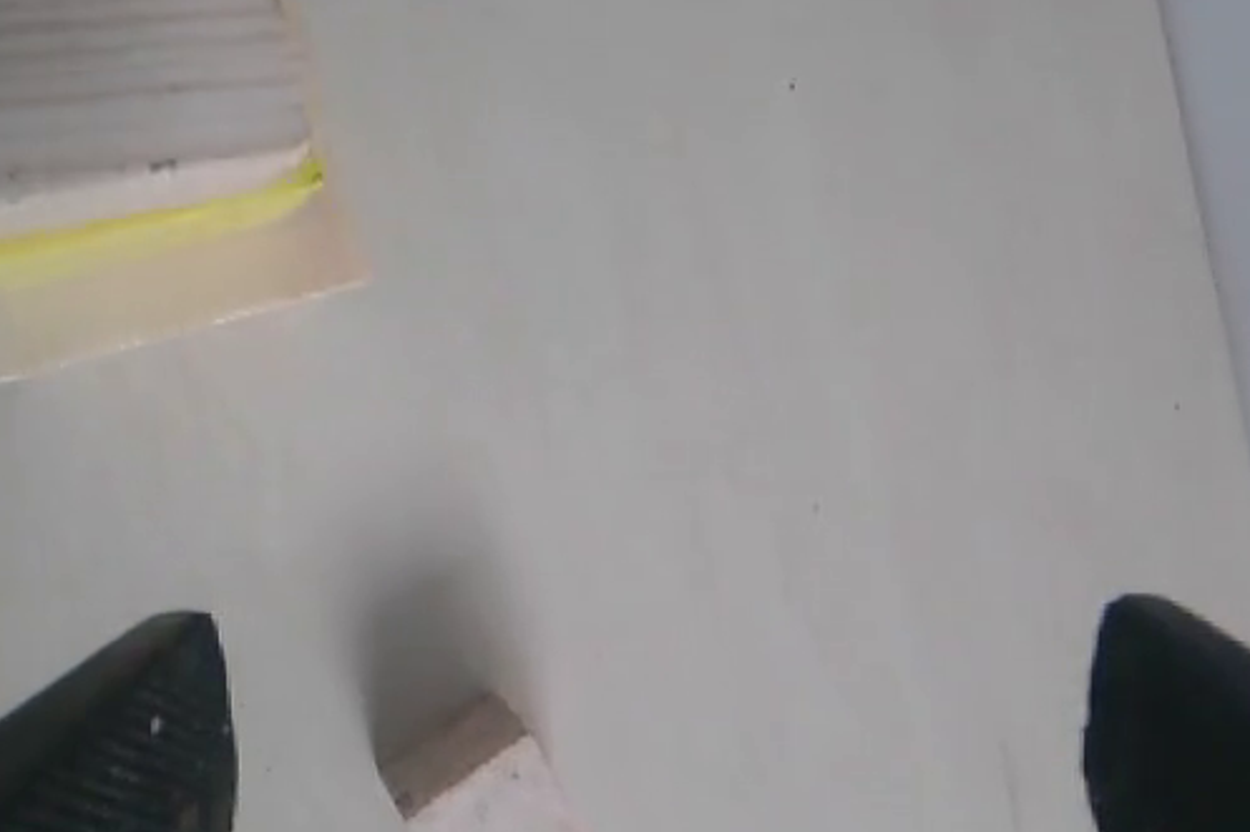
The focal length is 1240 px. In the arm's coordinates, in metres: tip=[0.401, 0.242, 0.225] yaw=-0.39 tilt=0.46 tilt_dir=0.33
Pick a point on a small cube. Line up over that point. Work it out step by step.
Small cube: pixel (494, 828)
Spot straight below the gripper: (326, 416)
Gap right in the picture ≈ 0.038 m
Gap up in the picture ≈ -0.105 m
Picture right, in the arm's axes = (cos(yaw), sin(yaw)) = (cos(-0.39), sin(-0.39)) = (0.925, -0.380)
Picture up, in the arm's axes = (-sin(yaw), cos(yaw)) = (0.380, 0.925)
Move = gap right × picture right + gap up × picture up = 0.038 × (0.925, -0.380) + (-0.105) × (0.380, 0.925) = (-0.005, -0.112) m
New position = tip + move = (0.401, 0.242) + (-0.005, -0.112) = (0.396, 0.130) m
Length of the move = √((-0.005)² + (-0.112)²) = 0.112 m
Lined up already (within 0.02 m)? 0.112 ≥ 0.02, so no
